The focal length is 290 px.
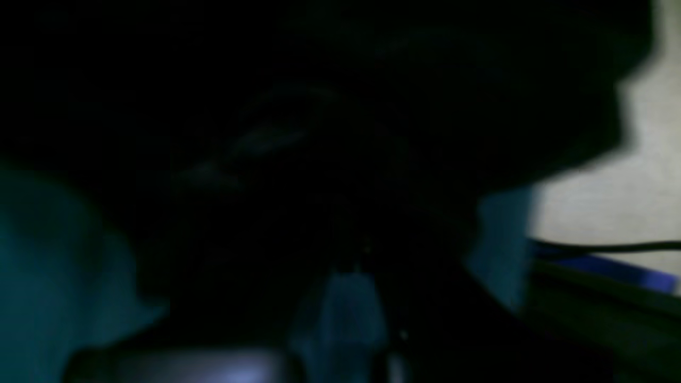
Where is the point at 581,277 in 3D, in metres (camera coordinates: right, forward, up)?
(0.158, 0.193, -0.056)

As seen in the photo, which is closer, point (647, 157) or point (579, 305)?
point (579, 305)

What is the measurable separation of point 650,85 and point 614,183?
0.330m

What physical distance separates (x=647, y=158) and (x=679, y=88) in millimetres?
251

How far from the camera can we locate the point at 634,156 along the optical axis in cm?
87.2

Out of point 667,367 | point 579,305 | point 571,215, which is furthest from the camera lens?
point 571,215

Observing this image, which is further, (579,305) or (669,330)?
(579,305)

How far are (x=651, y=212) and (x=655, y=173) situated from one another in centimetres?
12.3

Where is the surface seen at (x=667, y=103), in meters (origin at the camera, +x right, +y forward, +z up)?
(1.002, 0.879, 0.285)

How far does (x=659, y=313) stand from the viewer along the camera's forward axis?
146 millimetres

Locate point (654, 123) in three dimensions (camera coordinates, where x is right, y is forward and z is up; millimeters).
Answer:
(954, 877, 220)

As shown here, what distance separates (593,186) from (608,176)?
0.193ft

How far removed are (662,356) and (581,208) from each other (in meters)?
0.907

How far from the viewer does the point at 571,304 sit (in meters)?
0.191

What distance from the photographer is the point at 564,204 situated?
85.7 cm

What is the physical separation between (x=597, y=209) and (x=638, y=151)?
0.746ft

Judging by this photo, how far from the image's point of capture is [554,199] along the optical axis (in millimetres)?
856

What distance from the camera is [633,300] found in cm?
15.9

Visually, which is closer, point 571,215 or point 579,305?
point 579,305

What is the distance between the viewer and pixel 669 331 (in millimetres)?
141

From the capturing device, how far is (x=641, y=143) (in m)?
0.873

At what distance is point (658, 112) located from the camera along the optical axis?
87.9 centimetres

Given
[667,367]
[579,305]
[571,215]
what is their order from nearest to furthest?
[667,367] → [579,305] → [571,215]
